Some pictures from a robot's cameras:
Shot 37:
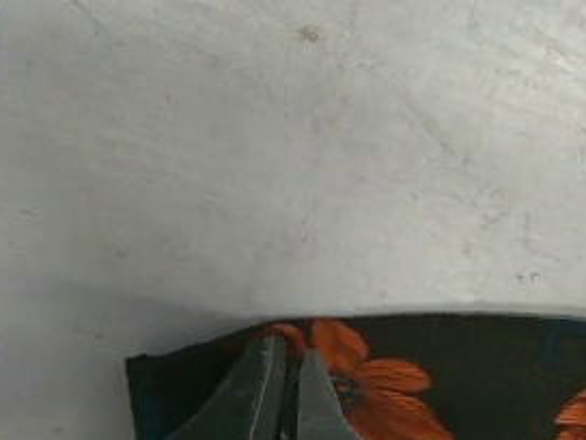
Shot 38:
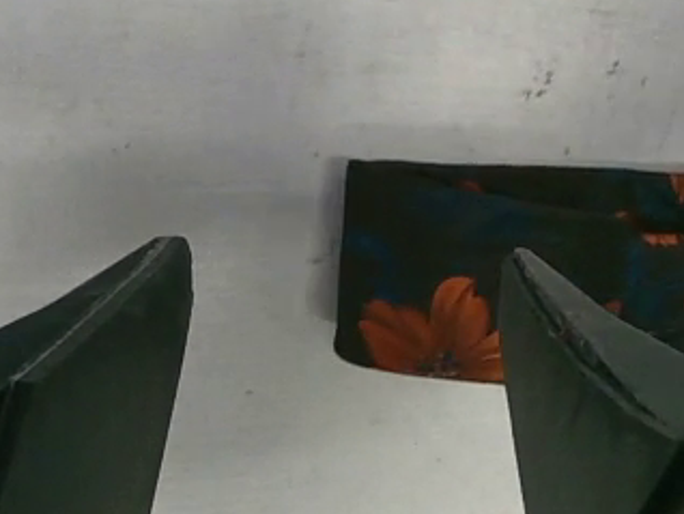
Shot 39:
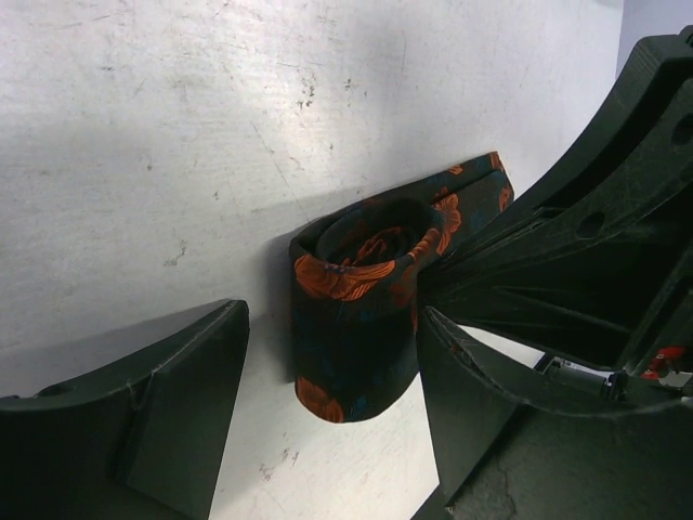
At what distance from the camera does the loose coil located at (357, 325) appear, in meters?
0.144 m
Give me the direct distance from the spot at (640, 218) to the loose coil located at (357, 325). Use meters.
0.087 m
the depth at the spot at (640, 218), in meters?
0.113 m
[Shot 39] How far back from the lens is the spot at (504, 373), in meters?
0.086 m
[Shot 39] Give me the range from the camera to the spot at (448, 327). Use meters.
0.118 m
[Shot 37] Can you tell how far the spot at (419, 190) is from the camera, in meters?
0.154 m
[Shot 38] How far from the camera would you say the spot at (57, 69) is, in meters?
0.193 m
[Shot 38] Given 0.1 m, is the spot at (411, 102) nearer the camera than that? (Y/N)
N
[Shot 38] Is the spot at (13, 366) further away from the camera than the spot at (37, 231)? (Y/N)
N
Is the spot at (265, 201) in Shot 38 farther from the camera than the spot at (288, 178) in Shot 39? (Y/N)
Y
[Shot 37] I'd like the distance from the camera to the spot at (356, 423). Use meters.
0.163 m
